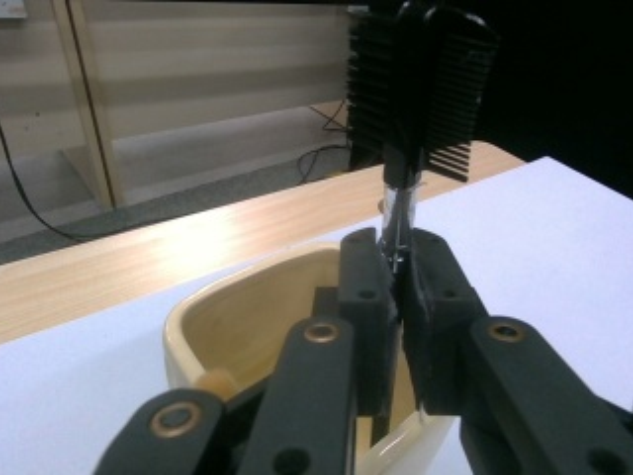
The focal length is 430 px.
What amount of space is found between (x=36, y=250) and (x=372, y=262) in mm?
1437

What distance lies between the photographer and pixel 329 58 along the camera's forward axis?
163.5 cm

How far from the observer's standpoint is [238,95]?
1.490 meters

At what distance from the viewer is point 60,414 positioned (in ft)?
0.737

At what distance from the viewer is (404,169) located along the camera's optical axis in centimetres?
8.6

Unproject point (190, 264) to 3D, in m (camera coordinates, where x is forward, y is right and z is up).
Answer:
(0.351, -0.099, -0.021)

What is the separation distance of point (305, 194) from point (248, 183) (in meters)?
1.278

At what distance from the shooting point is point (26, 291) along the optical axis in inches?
12.32

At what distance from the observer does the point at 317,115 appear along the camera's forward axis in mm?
2129

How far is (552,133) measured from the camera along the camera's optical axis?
111.2 cm

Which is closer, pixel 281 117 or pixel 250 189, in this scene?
pixel 250 189

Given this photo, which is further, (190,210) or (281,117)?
(281,117)

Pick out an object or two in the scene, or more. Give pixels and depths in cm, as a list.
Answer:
- cup (256, 305): 17.0 cm
- black comb-like brush (422, 90): 7.9 cm

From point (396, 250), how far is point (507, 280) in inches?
11.14

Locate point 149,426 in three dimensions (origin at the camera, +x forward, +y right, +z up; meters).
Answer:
(0.056, -0.021, -0.024)

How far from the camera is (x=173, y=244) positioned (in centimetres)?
36.7

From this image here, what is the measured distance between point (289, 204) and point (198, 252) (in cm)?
10.7

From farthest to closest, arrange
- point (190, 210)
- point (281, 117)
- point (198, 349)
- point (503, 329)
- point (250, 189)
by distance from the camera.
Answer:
point (281, 117), point (250, 189), point (190, 210), point (198, 349), point (503, 329)
